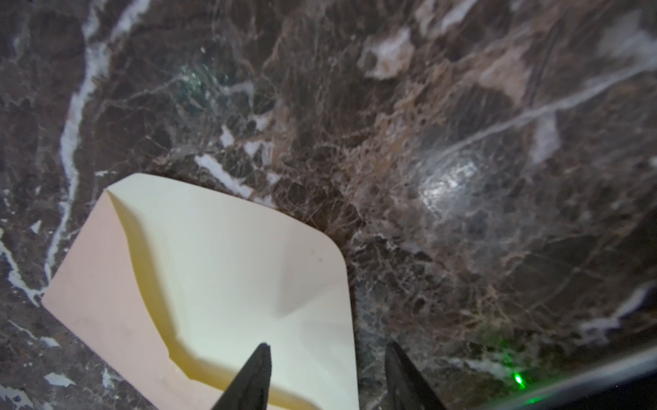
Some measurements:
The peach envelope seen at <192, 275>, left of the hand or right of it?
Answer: Left.
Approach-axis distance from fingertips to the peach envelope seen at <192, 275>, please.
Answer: Roughly 25 millimeters.
